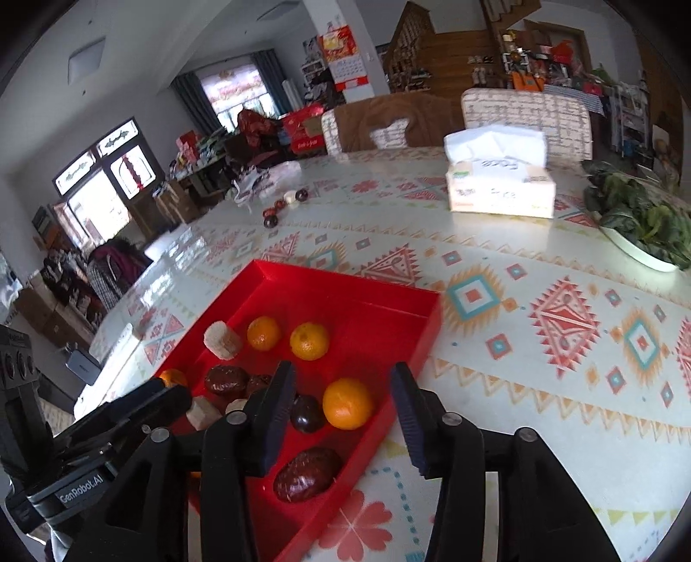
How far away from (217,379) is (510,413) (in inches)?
9.31

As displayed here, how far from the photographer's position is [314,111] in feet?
7.349

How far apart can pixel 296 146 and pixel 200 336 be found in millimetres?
2802

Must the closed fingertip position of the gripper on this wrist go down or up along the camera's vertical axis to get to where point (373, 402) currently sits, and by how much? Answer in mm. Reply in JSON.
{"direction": "down", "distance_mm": 39}

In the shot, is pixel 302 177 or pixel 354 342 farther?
pixel 302 177

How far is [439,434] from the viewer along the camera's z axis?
7.1 cm

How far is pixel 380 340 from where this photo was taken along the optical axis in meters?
0.218

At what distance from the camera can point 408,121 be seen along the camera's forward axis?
671mm

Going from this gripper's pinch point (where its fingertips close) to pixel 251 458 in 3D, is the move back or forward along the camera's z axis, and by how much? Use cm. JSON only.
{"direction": "back", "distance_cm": 6.6}

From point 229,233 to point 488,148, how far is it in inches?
19.84

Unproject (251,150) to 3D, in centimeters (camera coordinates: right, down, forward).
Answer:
(-122.8, -200.6, 305.5)

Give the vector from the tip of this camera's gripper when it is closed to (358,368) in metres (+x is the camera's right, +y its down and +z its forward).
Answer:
(0.012, 0.020, 0.078)

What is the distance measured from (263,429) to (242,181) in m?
0.820

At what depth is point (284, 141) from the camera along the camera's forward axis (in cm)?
315.5

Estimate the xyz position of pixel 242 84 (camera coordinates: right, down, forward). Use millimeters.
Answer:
(-2322, -5044, 4400)

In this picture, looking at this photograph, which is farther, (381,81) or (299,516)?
(381,81)

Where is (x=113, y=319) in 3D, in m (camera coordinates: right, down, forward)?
(-0.587, 0.055, 0.494)

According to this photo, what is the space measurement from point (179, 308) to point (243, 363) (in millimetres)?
223

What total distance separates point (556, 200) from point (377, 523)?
428 millimetres

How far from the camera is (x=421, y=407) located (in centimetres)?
8.3

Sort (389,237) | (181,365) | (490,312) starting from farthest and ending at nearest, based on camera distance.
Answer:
(389,237) > (181,365) > (490,312)

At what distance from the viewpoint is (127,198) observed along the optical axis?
327.9 centimetres

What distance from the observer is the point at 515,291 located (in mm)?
205

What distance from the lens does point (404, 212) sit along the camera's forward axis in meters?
0.351

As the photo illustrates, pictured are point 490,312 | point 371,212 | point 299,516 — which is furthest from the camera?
point 371,212

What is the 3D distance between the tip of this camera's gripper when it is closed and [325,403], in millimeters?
54

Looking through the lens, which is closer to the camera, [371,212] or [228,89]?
[371,212]
